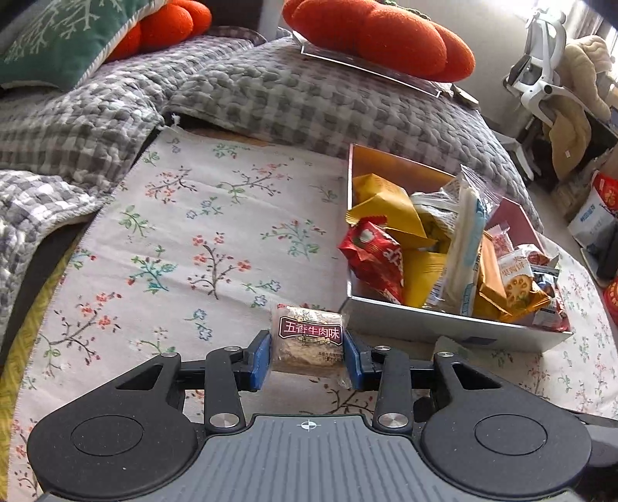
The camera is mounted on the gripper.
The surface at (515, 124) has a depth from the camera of 1490 millimeters.
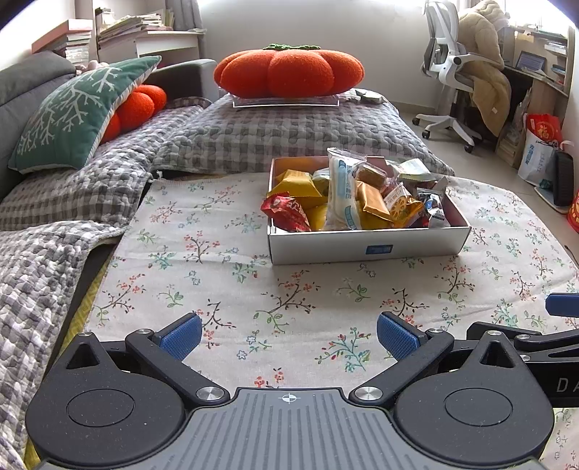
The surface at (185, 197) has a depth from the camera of 413 millimeters.
